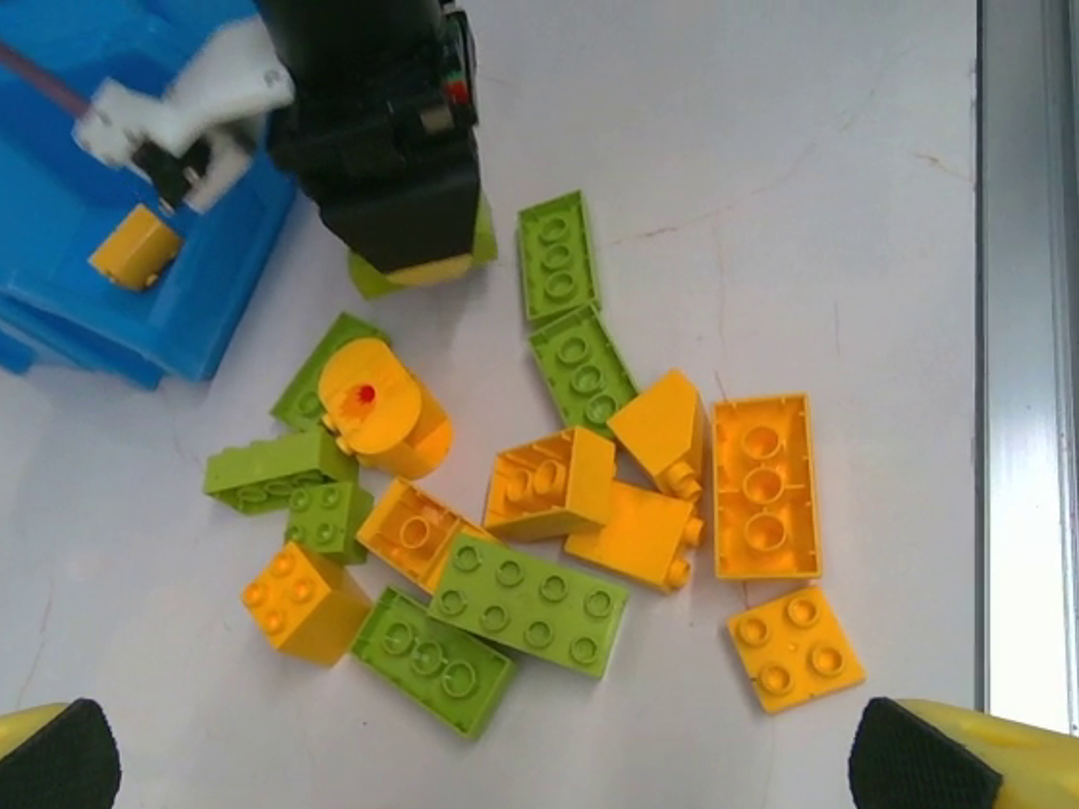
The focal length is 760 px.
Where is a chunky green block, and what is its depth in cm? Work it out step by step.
Location: (533, 605)
Edges: (443, 575), (614, 633)
Size in the image = sqrt((614 - 443)**2 + (633 - 575)**2) = 181 px
Physical size ~ 6.2 cm
Depth = focal length * physical size / size in the image = 760 * 6.2 / 181 = 26.0 cm
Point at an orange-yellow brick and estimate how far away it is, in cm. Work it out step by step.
Location: (551, 483)
Edges: (550, 437), (550, 537)
Size in the image = 537 - 437 = 100 px
Physical size ~ 3.7 cm
Depth = focal length * physical size / size in the image = 760 * 3.7 / 100 = 28.1 cm
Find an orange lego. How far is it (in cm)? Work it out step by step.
Location: (765, 454)
Edges: (758, 398), (769, 578)
Size in the image = sqrt((769 - 758)**2 + (578 - 398)**2) = 180 px
Physical size ~ 6.2 cm
Depth = focal length * physical size / size in the image = 760 * 6.2 / 180 = 26.2 cm
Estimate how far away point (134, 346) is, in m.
0.36
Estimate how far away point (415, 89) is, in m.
0.23
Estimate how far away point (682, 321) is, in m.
0.31
